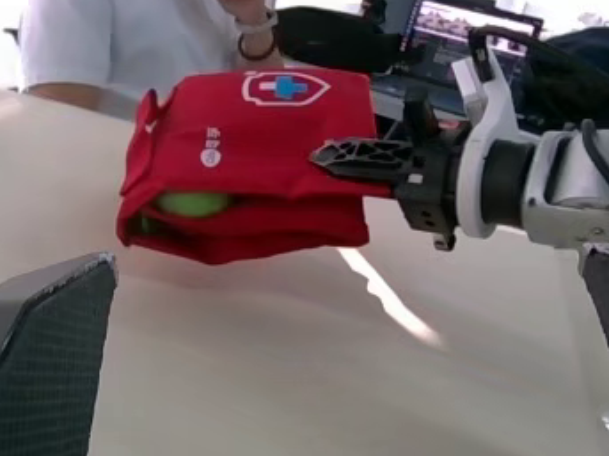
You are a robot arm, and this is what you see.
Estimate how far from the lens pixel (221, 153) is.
Its depth is about 423 millimeters.

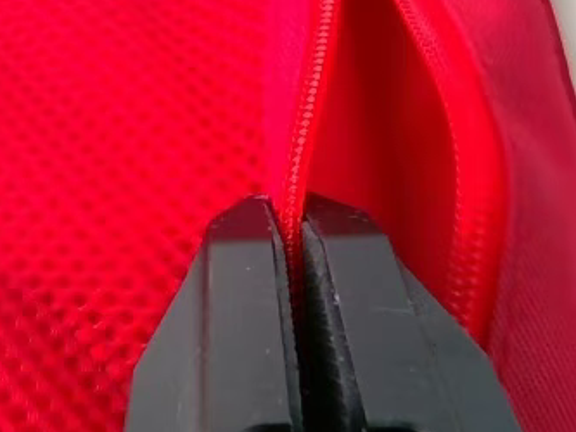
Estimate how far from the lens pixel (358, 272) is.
Its depth is about 72 millimeters.

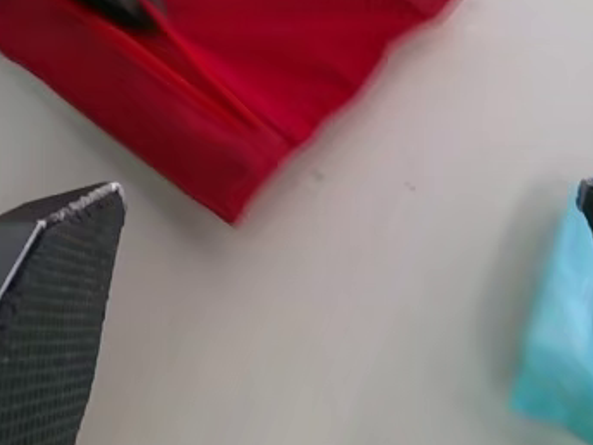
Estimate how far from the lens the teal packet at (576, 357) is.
Its depth is about 217 millimeters.

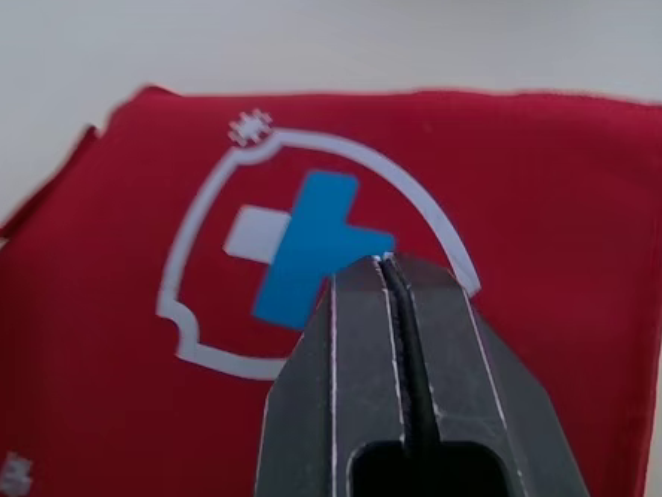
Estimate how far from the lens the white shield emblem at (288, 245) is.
Its depth is about 127 millimeters.

